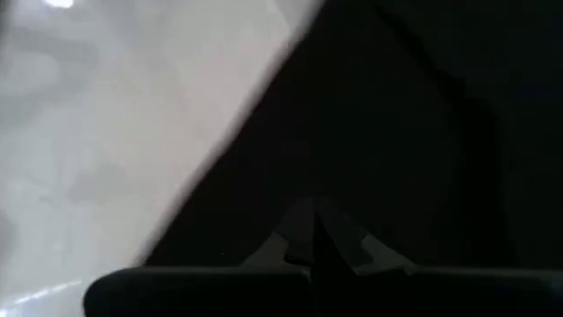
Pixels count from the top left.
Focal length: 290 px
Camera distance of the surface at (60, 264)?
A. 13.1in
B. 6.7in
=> B.
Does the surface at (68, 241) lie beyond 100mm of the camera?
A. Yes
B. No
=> A.
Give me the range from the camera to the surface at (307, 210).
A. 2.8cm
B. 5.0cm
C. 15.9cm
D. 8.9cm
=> D.
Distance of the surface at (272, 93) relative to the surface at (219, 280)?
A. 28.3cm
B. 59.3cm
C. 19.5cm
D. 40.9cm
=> C.
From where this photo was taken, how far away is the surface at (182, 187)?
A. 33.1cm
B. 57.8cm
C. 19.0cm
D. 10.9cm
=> C.
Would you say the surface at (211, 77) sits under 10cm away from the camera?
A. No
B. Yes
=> A.
